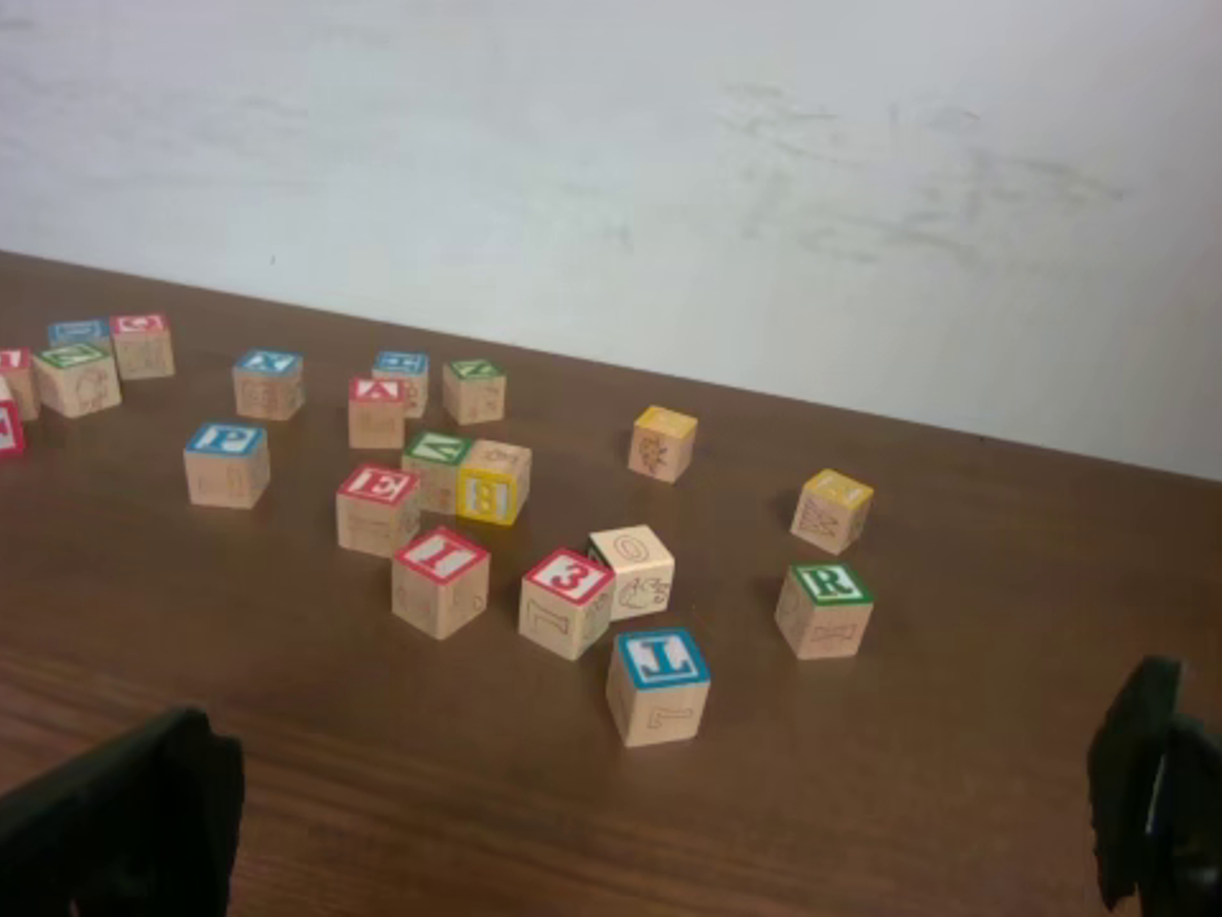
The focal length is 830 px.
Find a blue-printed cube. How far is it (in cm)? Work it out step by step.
Position in the image: (660, 686)
Opposite edges: (652, 629), (665, 743)
Span in the image = sqrt((665 - 652)^2 + (743 - 629)^2) = 115 px
True span ≈ 4.3 cm
Depth = focal length * true span / span in the image = 830 * 4.3 / 115 = 31.0 cm
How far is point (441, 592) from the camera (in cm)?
33.8
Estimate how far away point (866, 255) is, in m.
0.57
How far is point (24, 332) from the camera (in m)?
0.55
